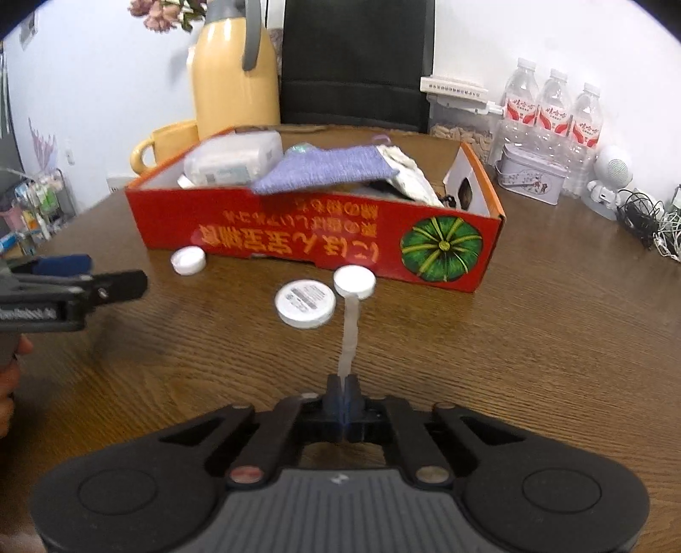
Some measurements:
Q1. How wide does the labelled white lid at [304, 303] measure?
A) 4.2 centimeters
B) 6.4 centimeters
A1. A

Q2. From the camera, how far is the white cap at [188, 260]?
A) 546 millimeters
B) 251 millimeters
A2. B

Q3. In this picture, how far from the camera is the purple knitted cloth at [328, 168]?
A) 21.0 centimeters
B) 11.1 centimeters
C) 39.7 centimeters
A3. A

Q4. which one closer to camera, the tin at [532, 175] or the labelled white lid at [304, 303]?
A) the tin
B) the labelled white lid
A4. B

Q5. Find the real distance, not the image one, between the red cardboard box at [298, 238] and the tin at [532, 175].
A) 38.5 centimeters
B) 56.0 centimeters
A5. A

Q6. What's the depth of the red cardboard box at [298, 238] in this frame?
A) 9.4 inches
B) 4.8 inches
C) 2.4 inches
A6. A

